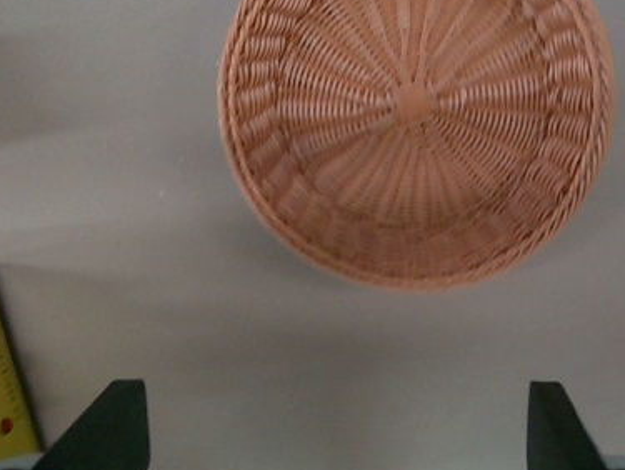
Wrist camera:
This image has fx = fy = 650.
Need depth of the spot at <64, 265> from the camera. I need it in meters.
0.618 m
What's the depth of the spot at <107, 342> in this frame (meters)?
0.642 m
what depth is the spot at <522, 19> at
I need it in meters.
0.472 m
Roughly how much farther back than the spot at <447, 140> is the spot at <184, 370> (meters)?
0.124 m
